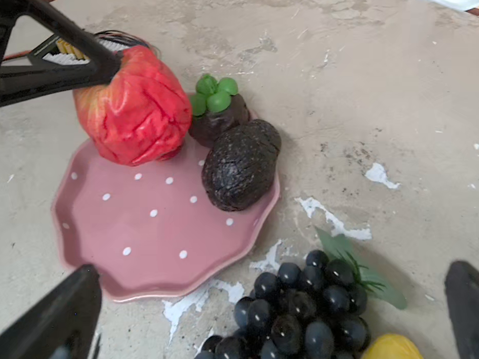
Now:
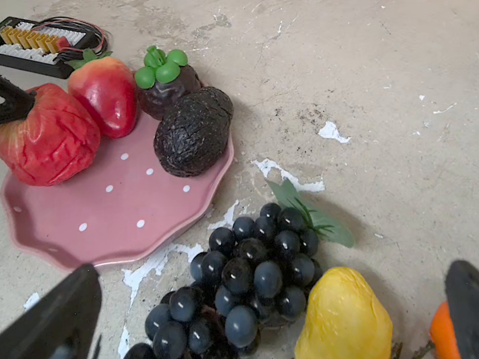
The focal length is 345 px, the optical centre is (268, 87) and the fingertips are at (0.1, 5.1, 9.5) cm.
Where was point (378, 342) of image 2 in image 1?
out of view
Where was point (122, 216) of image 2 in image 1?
[165, 245]
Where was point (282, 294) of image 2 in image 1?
out of view
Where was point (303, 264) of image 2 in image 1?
[354, 327]
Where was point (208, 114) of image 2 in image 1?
[258, 150]
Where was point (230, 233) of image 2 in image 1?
[276, 279]
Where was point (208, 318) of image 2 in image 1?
out of view
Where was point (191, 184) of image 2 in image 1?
[235, 217]
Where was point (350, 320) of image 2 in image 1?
out of view
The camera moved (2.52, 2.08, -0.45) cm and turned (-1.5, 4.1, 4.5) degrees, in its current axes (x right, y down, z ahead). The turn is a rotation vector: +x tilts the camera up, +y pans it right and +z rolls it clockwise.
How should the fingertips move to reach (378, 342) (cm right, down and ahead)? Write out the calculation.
In image 1: out of view, so can't triangulate
Depth by eye ~ 19.1 cm
Right of the camera ~ 6.1 cm
Down from the camera ~ 13.2 cm
Offset = (right, down, depth) - fingertips = (6.1, 13.2, 19.1) - (0.1, 5.1, 9.5) = (6.0, 8.1, 9.6) cm
If I closed now, would that point be between the fingertips? no
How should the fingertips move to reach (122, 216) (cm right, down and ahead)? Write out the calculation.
In image 1: (165, 245)
Lens distortion: small
Corrected for the turn = (165, 245) rotated by (1.5, -4.1, -4.5) degrees = (152, 246)
Shift in x = 152 - 122 = 30 px
Pixels from centre = 152 - 268 = -116 px
Depth = (focal length * move right - pixels from centre * move ahead) / shift = (345 * 2.52 - (-116) * (-0.45)) / 30 = (869.4 - 52.2) / 30 = 817.2 / 30 = 27.2 cm
Right of the camera ~ -11.6 cm
Down from the camera ~ 9.5 cm
Offset = (right, down, depth) - fingertips = (-11.6, 9.5, 27.2) - (0.1, 5.1, 9.5) = (-11.7, 4.4, 17.7) cm
If I closed now, would that point be between the fingertips? no
